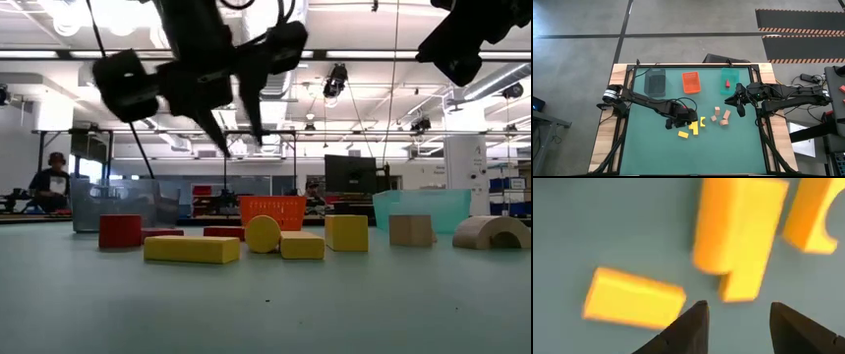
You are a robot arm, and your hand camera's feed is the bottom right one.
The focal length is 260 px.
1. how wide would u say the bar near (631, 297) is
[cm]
Somewhere near 3.3 centimetres.
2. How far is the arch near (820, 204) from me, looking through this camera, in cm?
About 16.6 centimetres from the camera.
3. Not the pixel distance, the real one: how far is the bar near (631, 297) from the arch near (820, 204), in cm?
13.5 centimetres
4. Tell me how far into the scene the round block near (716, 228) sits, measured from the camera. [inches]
The camera is 5.9 inches from the round block near (716, 228).
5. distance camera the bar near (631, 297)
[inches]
Maybe 6.6 inches.
